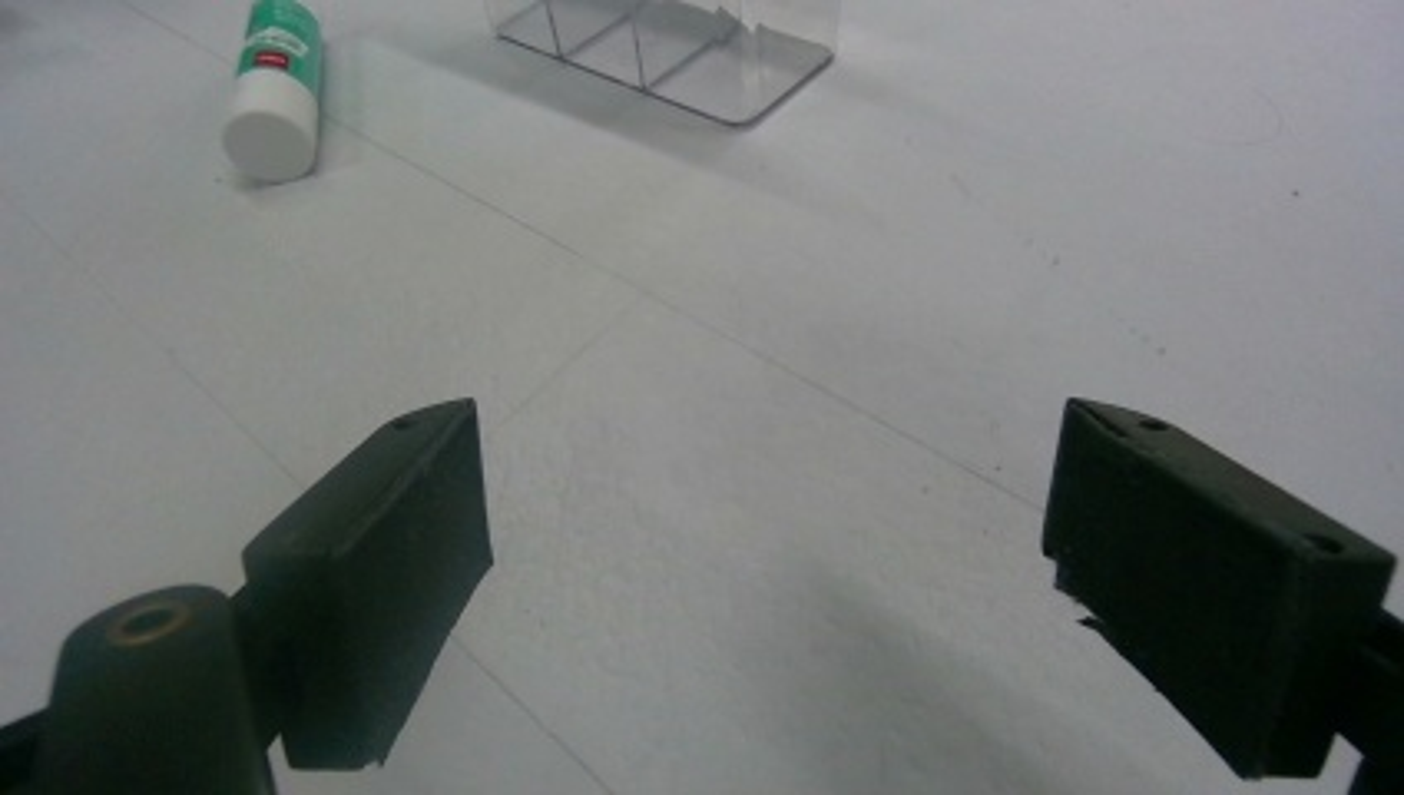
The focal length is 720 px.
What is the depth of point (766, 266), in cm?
19.6
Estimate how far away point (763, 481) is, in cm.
15.8
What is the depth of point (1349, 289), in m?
0.177
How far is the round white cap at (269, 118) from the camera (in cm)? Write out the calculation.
Physical size ~ 3.4 cm
Edges: (269, 71), (269, 180)
Size in pixels = 180 - 71 = 109 px
Distance from the camera = focal length * physical size / size in pixels = 720 * 3.4 / 109 = 22.5 cm
